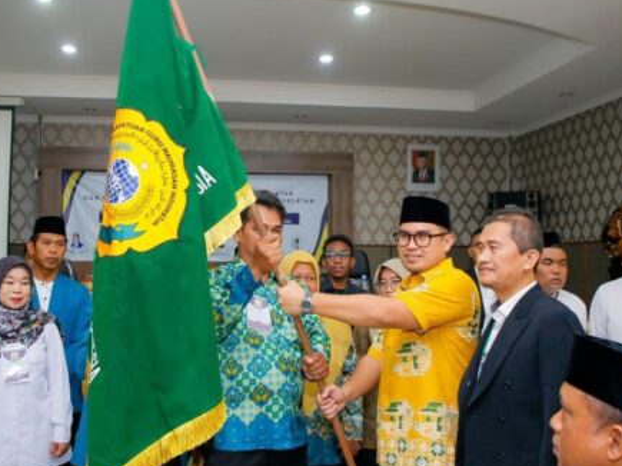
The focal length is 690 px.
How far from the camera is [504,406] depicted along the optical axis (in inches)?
78.9

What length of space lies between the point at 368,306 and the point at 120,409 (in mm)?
805

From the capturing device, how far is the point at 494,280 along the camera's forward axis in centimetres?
216

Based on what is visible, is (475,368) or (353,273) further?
(353,273)

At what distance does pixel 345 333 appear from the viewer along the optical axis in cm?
349

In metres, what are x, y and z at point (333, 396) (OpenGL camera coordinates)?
(0.08, -0.55, -2.35)

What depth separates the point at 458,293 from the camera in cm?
229

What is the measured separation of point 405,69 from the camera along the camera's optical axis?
640 centimetres

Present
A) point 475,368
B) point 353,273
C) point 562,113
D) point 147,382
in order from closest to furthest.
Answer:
point 147,382 < point 475,368 < point 353,273 < point 562,113

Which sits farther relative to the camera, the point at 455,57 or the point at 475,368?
the point at 455,57

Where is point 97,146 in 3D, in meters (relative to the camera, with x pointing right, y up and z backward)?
(-2.30, 0.93, -7.33)

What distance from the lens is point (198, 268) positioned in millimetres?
1829

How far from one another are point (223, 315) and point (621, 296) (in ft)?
9.77

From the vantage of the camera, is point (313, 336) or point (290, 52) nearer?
point (313, 336)

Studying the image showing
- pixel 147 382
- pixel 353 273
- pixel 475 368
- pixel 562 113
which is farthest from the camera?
pixel 562 113

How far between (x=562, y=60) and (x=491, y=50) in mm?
574

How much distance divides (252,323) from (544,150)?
6.28m

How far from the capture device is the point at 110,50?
5752 millimetres

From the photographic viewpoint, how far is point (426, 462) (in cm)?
226

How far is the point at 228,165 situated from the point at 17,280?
1.50 m

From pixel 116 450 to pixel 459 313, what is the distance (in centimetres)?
117

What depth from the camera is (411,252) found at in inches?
96.6

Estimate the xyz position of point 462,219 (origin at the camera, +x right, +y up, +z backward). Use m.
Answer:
(1.75, 0.16, -8.10)
